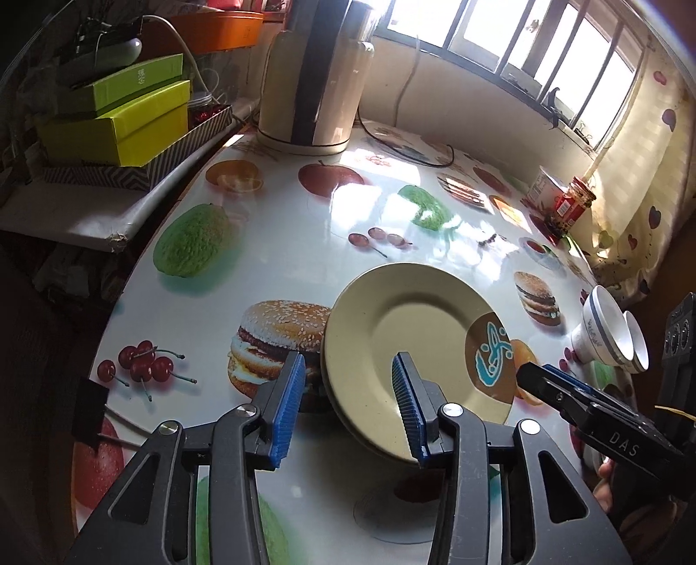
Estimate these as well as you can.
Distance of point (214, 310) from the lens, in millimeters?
183 millimeters

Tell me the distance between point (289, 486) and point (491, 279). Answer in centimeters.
28.6 centimeters

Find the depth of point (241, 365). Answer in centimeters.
16.6 centimeters

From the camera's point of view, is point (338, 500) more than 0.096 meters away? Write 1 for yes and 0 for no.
1

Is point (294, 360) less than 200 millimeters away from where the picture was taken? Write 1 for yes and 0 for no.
1

